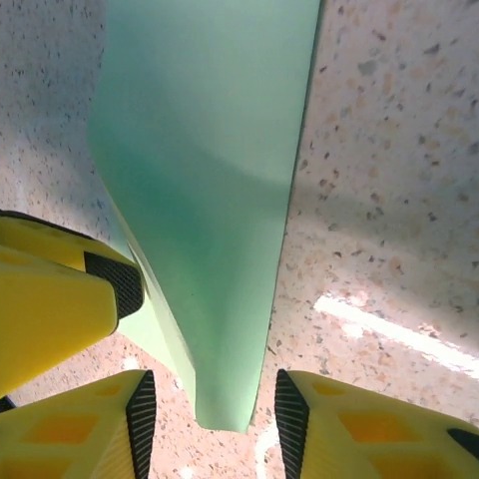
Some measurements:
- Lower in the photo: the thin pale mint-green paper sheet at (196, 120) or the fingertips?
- The fingertips.
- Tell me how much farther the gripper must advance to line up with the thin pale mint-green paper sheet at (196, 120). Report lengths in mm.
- 76 millimeters.
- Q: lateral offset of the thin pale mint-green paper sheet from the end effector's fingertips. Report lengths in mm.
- 7 millimeters to the left.
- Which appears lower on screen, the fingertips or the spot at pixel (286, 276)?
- The fingertips.
